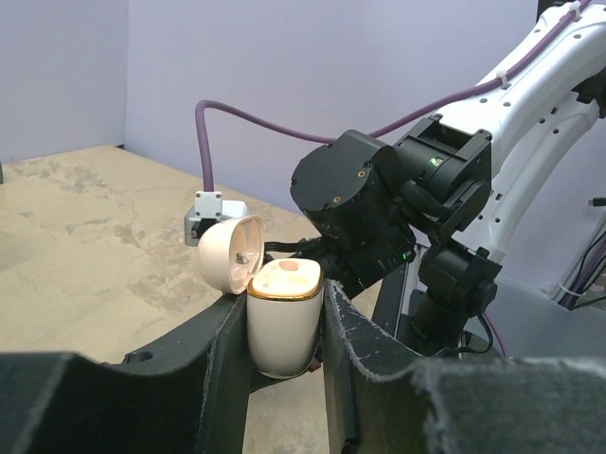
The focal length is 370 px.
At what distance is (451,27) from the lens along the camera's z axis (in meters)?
0.614

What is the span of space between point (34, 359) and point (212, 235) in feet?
0.252

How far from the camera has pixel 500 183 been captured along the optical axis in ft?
1.385

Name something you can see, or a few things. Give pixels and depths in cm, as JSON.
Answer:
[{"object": "charging case", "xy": [283, 326], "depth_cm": 10.6}]

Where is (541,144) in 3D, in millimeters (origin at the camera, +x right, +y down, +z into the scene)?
(255, -94, 401)

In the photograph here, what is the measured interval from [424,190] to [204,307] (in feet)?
1.018

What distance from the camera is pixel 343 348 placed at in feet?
0.269

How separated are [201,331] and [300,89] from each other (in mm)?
710

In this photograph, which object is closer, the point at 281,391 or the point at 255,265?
the point at 255,265

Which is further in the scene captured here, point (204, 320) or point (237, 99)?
point (237, 99)

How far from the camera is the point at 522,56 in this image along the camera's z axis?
0.320 metres

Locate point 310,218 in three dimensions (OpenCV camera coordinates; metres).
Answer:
(0.001, -0.008, 0.241)

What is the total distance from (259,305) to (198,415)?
4.7 cm

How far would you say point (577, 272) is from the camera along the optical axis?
0.671m

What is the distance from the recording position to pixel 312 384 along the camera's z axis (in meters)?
0.397

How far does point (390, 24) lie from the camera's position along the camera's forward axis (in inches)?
25.25

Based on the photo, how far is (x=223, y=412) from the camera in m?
0.080

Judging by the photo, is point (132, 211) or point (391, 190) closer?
point (391, 190)
